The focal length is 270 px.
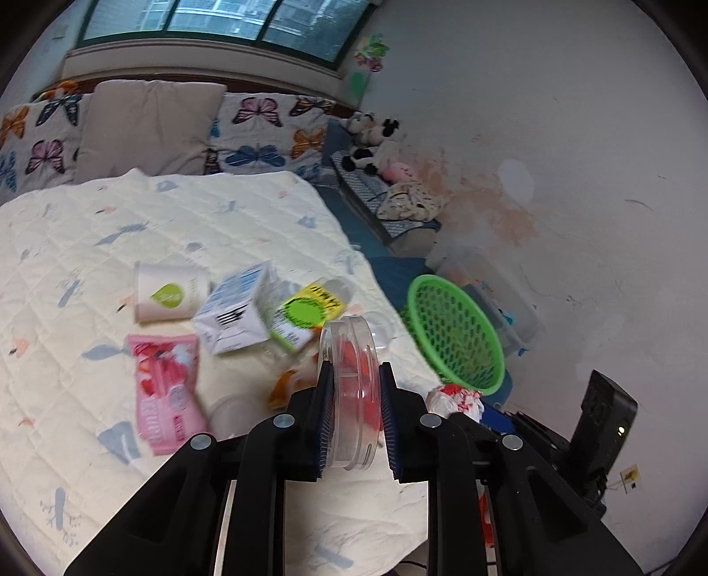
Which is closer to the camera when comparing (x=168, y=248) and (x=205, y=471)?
(x=205, y=471)

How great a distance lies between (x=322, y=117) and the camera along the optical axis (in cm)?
106.0

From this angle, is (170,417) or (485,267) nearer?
(170,417)

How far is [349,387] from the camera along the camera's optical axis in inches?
4.73

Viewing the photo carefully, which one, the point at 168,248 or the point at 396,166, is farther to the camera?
the point at 396,166

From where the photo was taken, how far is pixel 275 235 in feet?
1.416

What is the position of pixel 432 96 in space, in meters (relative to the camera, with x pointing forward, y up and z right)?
(1.062, 1.045, 0.407)

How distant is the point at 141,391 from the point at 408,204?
43.89 inches

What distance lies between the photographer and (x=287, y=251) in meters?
0.415

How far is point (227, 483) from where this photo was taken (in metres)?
0.062

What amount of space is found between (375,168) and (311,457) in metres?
1.363

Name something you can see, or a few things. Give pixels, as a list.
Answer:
- clear lid (352,390)

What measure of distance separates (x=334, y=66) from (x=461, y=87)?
1167mm

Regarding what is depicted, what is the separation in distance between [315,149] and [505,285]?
104.7cm

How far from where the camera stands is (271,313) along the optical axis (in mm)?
249

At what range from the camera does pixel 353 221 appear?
123.3cm

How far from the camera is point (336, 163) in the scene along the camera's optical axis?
1317 mm

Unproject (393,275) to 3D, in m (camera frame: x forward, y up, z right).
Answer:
(1.065, 0.101, 0.160)
